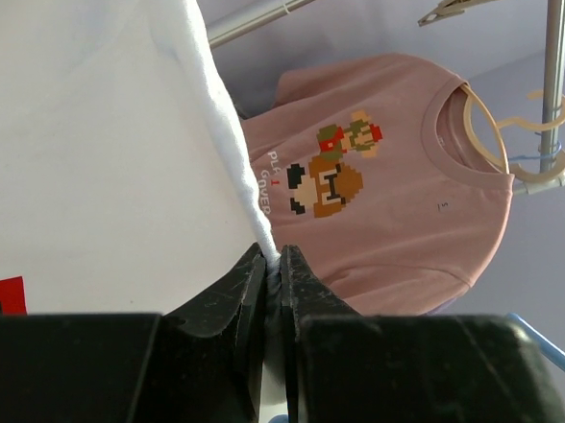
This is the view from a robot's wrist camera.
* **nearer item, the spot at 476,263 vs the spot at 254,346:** the spot at 254,346
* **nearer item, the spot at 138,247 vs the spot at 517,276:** the spot at 138,247
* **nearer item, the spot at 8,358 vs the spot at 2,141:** the spot at 8,358
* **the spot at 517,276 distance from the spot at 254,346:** 0.736 m
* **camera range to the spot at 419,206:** 0.494 m
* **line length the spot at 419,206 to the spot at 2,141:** 0.446 m
